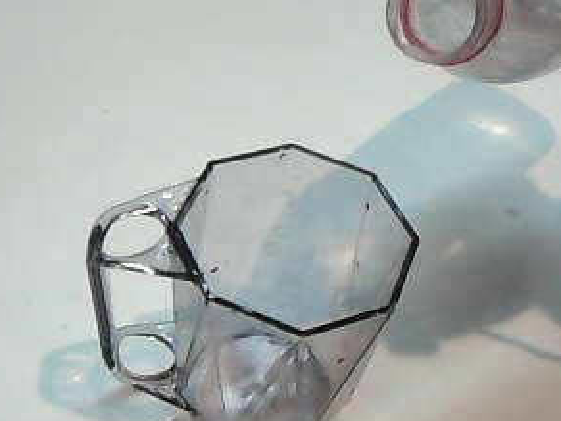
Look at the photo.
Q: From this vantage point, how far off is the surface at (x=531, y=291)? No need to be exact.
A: 422 mm
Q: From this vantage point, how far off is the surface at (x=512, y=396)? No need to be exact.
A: 381 mm
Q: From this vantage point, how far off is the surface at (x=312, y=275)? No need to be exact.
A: 337 mm
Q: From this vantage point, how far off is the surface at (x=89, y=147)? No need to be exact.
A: 443 mm
